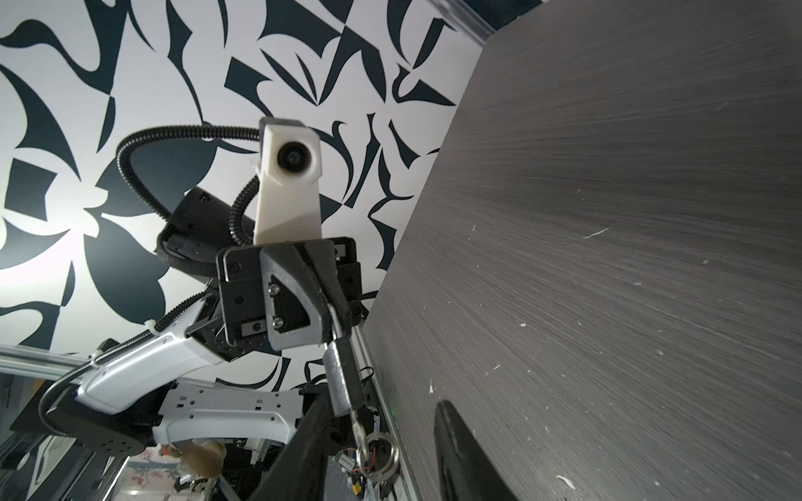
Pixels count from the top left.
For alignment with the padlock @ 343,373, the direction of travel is left.
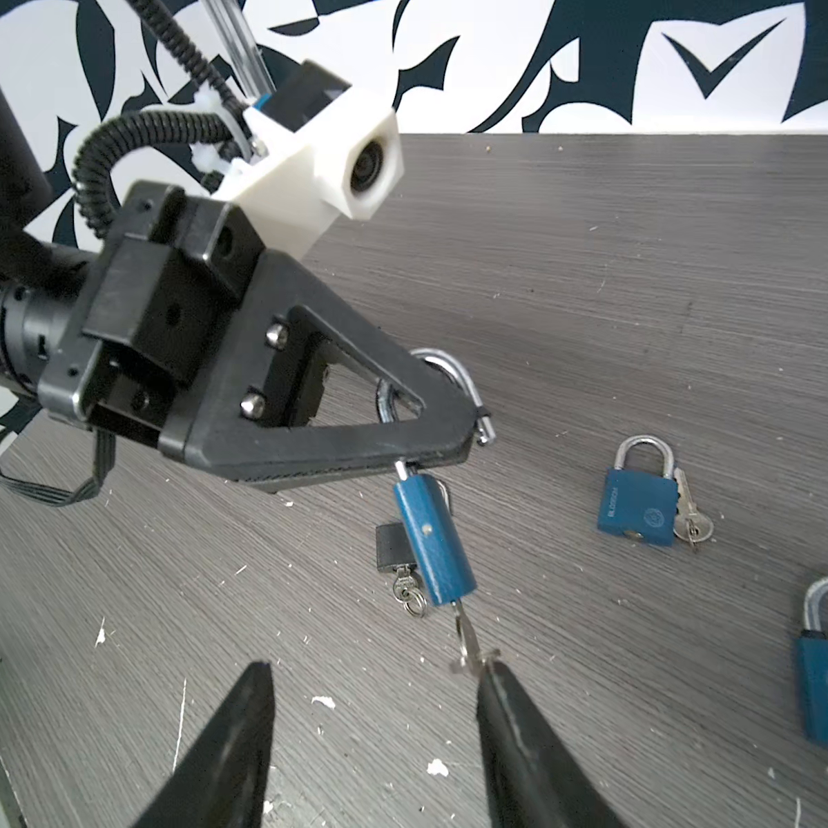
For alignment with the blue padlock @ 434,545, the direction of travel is right.
